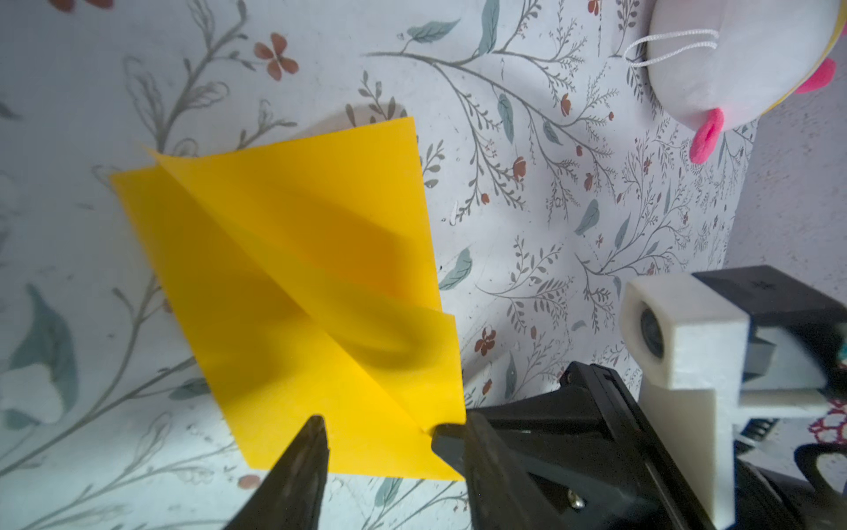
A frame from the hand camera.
In the gripper frame, the vertical correction needed to align with the plush toy at (733, 54) is 11 centimeters up.
To touch the yellow paper at (286, 240), the robot must shift its gripper 4 centimeters to the left, 5 centimeters up and 3 centimeters forward.
With respect to the fingers, the plush toy at (733, 54) is located on the right.
The forward distance from the fingertips along the gripper's axis to the plush toy at (733, 54) is 14 centimeters.
